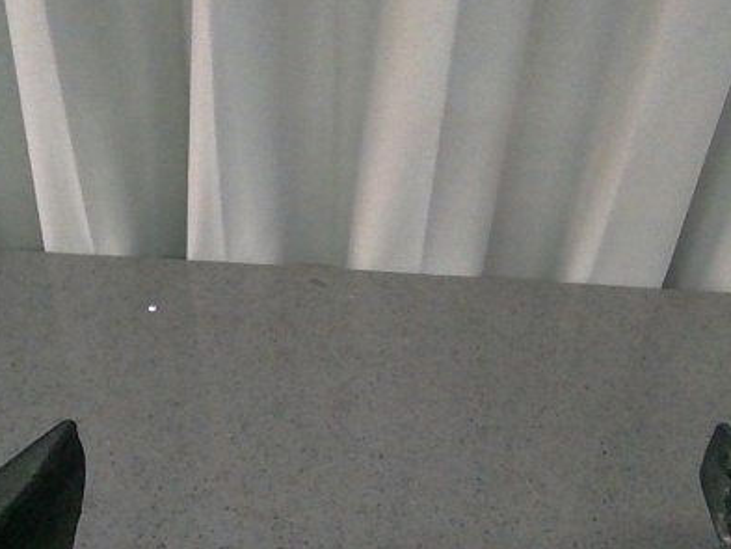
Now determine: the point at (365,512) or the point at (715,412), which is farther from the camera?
the point at (715,412)
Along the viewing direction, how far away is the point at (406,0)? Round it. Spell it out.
fifty-five centimetres
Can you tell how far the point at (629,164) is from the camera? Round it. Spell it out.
sixty-one centimetres
